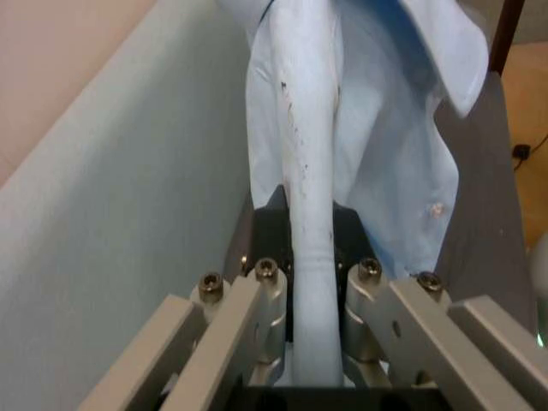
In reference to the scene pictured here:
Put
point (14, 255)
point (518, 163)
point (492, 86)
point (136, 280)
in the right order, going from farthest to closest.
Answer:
point (518, 163), point (492, 86), point (136, 280), point (14, 255)

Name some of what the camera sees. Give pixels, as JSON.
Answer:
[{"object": "bunched blue shirt cloth", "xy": [312, 222]}]

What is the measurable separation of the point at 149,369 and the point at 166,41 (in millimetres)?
575

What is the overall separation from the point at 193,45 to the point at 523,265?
28.20 inches

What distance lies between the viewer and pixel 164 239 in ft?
1.702

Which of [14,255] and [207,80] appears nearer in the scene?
[14,255]

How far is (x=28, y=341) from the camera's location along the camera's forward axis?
336 millimetres

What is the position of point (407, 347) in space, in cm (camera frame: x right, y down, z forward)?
(3.7, 2.9, 7.5)

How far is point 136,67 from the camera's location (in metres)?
0.481

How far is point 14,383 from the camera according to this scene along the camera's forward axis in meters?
0.326

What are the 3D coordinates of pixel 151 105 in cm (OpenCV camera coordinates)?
(-21.1, -13.3, 49.2)

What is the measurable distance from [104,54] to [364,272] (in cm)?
61.8

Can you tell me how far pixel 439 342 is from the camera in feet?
0.213

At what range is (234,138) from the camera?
70.7cm

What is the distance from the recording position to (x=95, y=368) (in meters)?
0.411

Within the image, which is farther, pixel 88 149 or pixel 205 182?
pixel 205 182

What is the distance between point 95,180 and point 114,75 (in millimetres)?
140

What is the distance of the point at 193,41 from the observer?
1.925ft
